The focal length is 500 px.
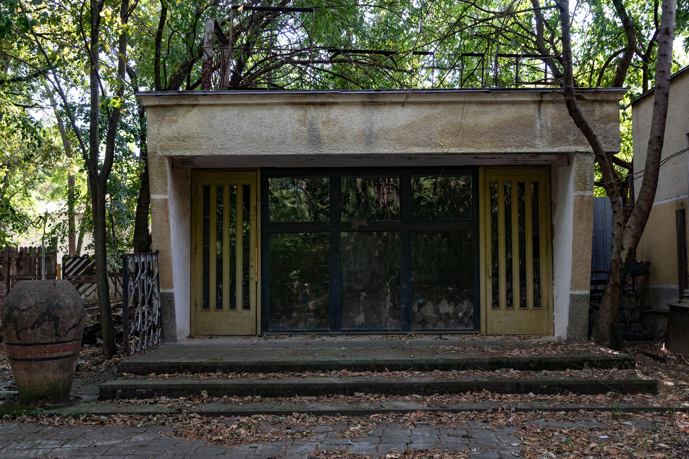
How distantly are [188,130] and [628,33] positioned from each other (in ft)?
28.2

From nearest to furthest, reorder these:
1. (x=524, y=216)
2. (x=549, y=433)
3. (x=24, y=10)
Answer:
(x=549, y=433)
(x=24, y=10)
(x=524, y=216)

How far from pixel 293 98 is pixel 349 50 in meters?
1.58

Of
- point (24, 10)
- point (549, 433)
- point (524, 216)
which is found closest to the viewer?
point (549, 433)

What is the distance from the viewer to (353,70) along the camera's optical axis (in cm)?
1138

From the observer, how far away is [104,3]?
670 centimetres

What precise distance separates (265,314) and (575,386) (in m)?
4.52

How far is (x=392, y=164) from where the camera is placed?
25.9ft

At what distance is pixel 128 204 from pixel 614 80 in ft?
38.8

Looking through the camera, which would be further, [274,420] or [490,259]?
[490,259]

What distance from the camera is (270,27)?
1045cm

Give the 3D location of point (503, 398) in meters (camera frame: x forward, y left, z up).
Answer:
(5.49, -1.73, -1.84)

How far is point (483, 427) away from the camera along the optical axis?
4.73 meters

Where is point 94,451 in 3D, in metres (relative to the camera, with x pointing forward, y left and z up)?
(4.31, 2.14, -1.90)

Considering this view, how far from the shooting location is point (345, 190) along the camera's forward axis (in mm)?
8086

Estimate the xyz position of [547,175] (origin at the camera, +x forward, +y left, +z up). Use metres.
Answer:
(7.94, -3.20, 0.85)

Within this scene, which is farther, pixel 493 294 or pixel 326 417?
pixel 493 294

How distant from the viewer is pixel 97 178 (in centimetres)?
720

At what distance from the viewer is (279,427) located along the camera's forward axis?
4.86 meters

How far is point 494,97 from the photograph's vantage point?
22.8ft

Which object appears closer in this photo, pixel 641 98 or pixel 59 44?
pixel 59 44

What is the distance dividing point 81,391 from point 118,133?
5.40 m

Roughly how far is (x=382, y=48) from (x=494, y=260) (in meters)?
6.52
